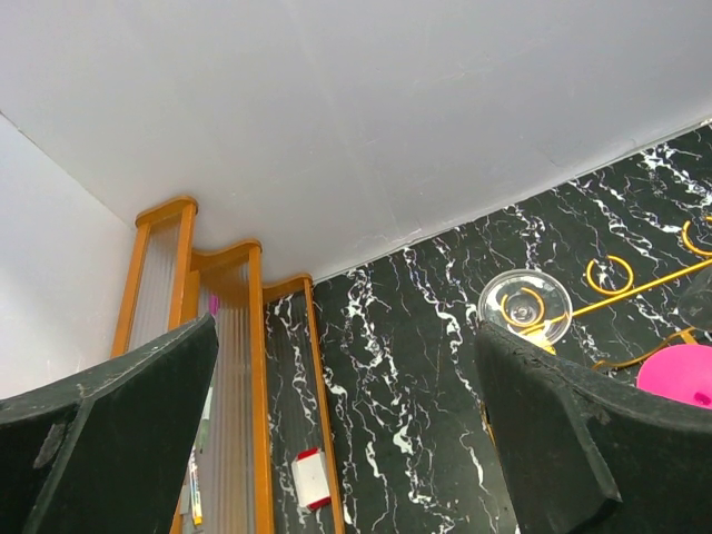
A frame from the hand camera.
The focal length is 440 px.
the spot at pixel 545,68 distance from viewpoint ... 667mm
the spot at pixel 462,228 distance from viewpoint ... 837mm
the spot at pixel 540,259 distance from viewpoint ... 746mm
